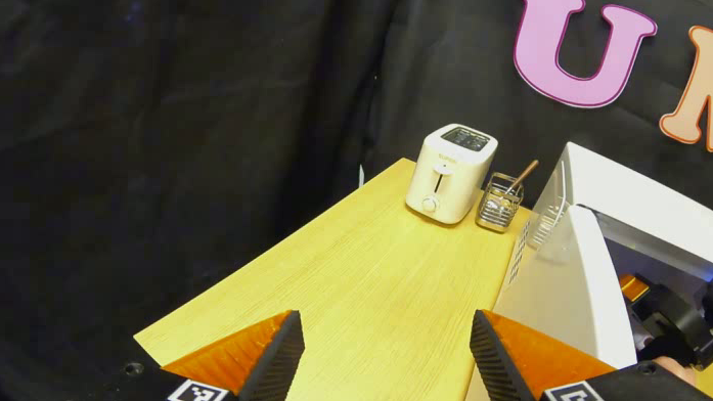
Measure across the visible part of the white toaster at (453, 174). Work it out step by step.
Physical size ≈ 11.7 cm
Opposite edges: (417, 159), (480, 185)
Size in pixels = √((480 - 417)² + (185 - 159)²) = 68 px
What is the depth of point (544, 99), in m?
0.686
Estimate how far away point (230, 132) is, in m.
0.491
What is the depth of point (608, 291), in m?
0.165
